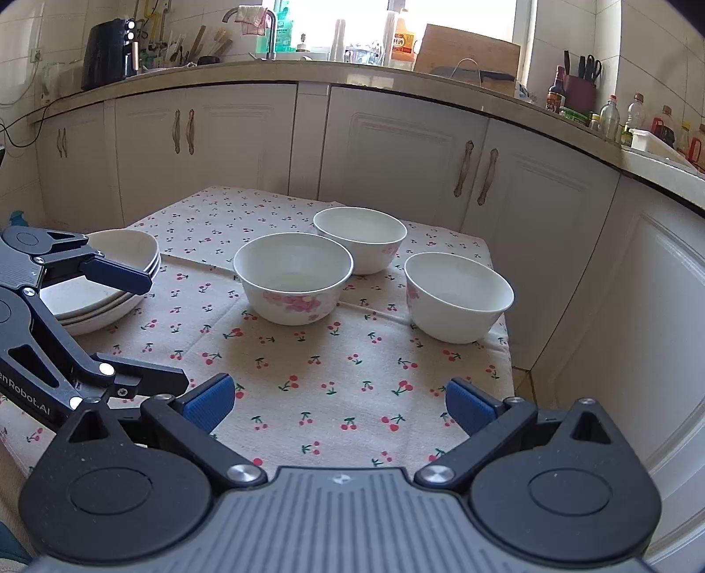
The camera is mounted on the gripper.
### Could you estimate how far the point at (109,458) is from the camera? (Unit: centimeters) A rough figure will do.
Approximately 5 cm.

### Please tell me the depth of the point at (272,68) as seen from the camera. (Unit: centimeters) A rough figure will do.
Approximately 63 cm.

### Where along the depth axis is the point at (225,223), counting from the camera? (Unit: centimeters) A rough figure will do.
Approximately 48 cm.

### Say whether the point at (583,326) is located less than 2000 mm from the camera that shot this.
Yes.

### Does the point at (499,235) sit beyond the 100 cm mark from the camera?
No.

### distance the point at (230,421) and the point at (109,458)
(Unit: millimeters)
Approximately 167 mm.

